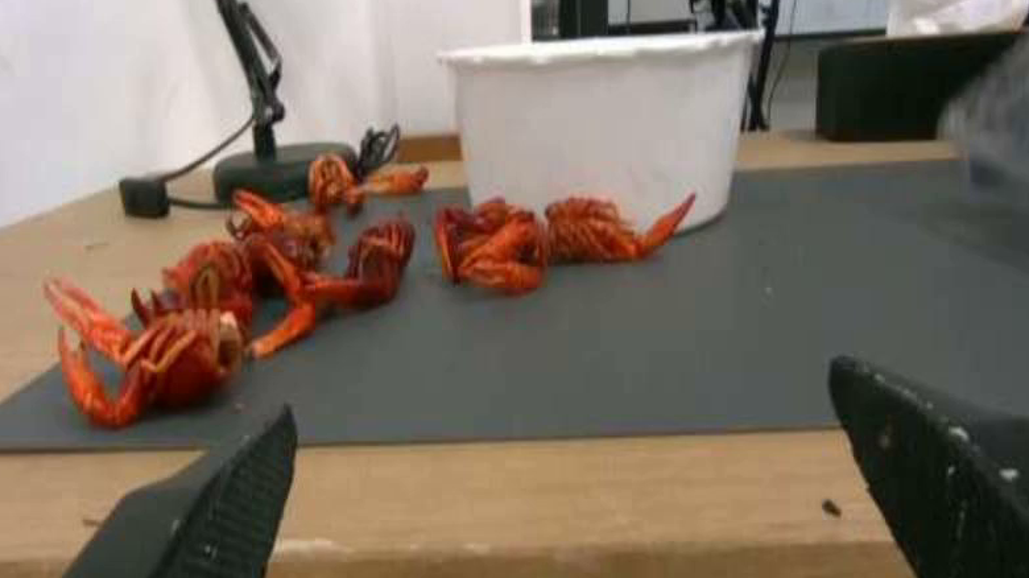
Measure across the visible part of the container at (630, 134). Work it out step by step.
True span ≈ 17.9 cm
Edge pixels: (462, 142), (739, 129)
Span in the image = sqrt((739 - 462)^2 + (142 - 129)^2) = 277 px
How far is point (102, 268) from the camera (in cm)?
45.3
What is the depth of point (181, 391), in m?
0.250
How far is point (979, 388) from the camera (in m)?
0.230
